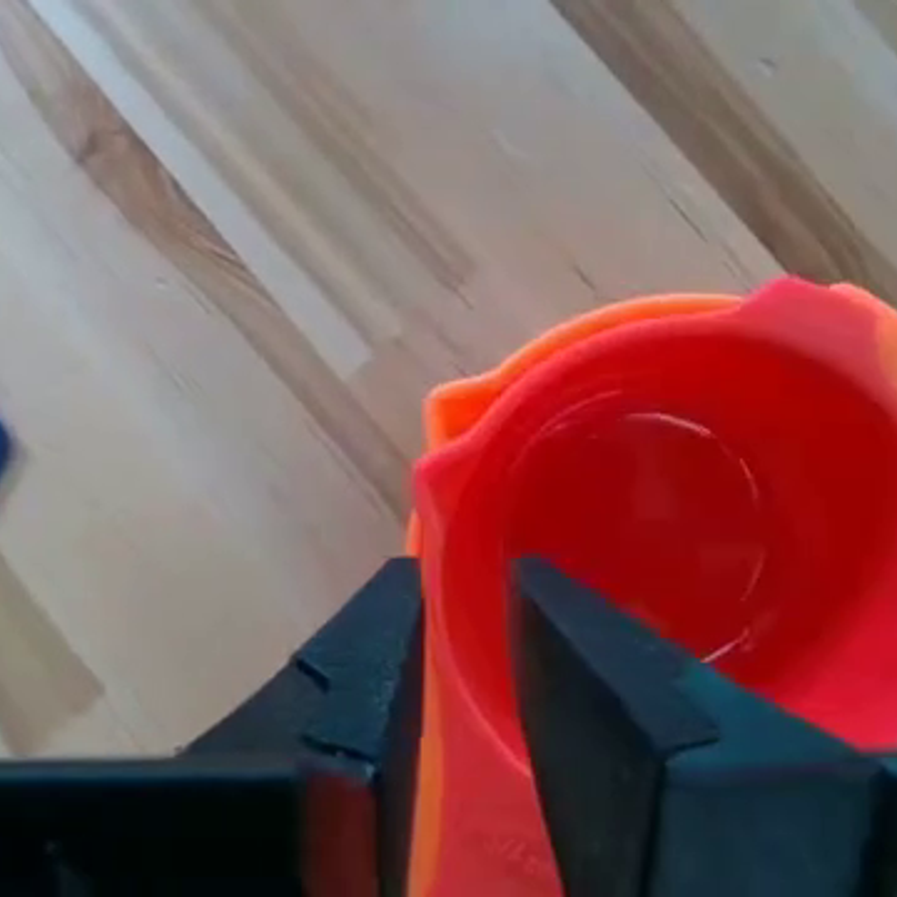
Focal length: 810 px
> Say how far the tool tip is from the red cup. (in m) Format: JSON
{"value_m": 0.072}
